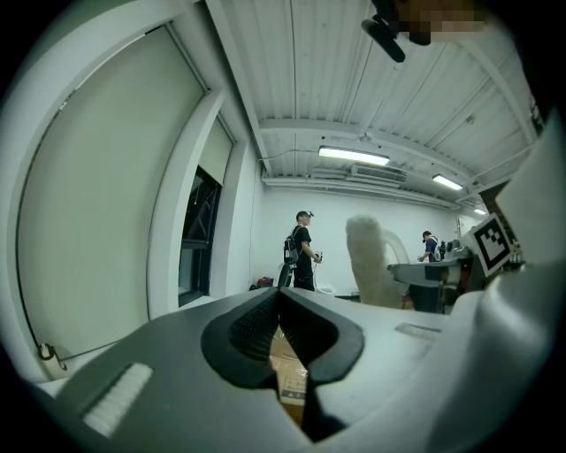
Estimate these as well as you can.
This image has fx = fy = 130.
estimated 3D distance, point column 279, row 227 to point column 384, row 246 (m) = 2.80
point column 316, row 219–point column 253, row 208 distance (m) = 1.45
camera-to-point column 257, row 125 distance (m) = 1.57
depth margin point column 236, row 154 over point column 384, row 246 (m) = 1.53
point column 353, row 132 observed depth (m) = 1.50
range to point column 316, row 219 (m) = 2.97
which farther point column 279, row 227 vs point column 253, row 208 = point column 279, row 227
